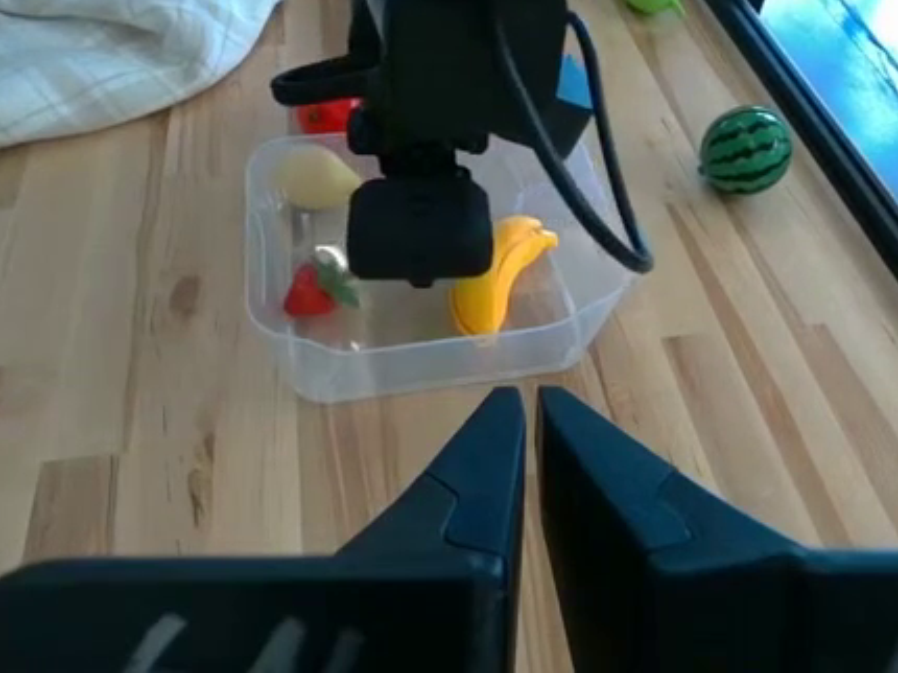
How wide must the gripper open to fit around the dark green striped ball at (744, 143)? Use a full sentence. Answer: Measured across, the dark green striped ball at (744, 143) comes to 6.0 centimetres.
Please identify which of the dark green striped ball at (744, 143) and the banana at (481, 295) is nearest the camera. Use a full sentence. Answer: In the comparison between the dark green striped ball at (744, 143) and the banana at (481, 295), the closer to the camera is the banana.
